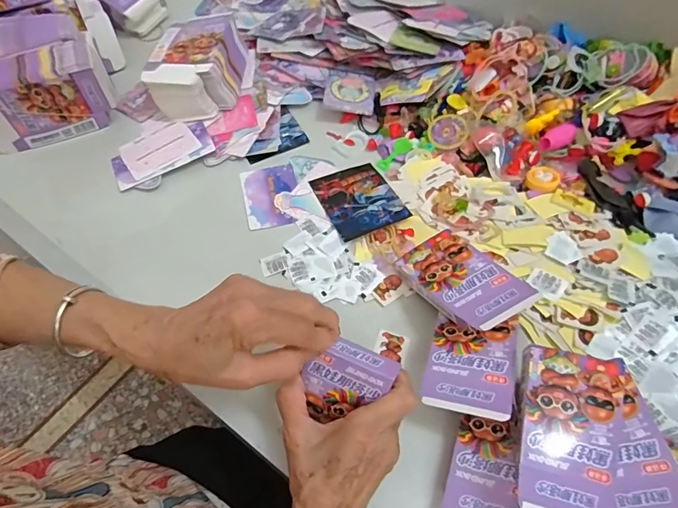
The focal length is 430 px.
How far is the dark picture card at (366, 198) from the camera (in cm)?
48.3
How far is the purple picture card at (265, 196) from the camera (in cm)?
49.7
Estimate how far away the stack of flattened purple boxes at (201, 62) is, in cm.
55.5
